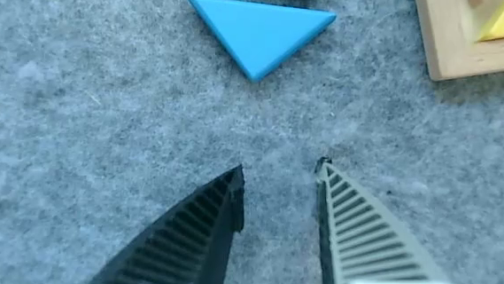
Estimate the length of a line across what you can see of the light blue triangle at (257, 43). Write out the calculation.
Actual size ≈ 2.4 cm
Edges: (253, 81), (262, 2)
Size in pixels = √((262 - 253)² + (81 - 2)²) = 80 px
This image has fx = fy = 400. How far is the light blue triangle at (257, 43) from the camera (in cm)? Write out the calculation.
Depth = focal length · actual size / size in pixels = 400 · 2.4 / 80 = 12.0 cm
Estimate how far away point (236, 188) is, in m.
0.111
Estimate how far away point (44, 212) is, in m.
0.126
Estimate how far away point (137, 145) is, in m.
0.127
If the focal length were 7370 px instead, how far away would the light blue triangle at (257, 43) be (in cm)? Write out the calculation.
Depth = focal length · actual size / size in pixels = 7370 · 2.4 / 80 = 221.1 cm
